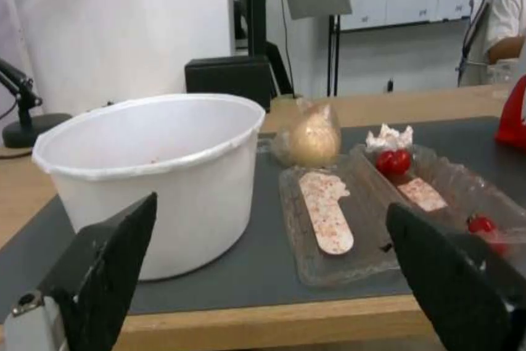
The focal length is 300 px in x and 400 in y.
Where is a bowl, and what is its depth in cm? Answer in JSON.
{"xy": [155, 173], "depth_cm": 23.3}
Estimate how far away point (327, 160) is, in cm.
44.3
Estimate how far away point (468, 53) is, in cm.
199.0
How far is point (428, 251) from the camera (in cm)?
10.0
